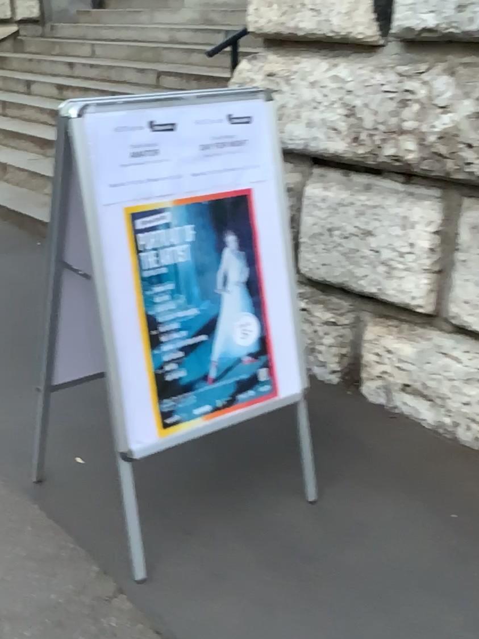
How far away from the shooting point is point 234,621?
2177mm

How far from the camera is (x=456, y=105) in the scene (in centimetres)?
285

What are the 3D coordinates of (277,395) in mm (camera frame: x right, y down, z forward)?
(105, 210, 2533)

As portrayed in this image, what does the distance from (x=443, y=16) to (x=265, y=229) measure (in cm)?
99

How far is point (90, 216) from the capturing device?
213 centimetres

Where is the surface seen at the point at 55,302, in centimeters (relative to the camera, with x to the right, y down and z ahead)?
(-49, -5, 242)

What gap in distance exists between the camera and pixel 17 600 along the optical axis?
87.1 inches

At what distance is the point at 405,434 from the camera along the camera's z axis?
3081 mm

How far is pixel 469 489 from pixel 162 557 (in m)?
0.96

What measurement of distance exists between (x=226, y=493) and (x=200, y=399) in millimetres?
415

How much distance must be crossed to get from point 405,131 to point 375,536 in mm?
1320

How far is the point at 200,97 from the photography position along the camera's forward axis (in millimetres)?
2354

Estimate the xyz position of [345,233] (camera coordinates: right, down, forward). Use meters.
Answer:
(0.38, -0.31, 3.29)

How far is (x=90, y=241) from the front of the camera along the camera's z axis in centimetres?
215

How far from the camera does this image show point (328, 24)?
3.19 m

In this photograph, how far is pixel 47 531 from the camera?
2.47m

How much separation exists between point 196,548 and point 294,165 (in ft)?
5.25
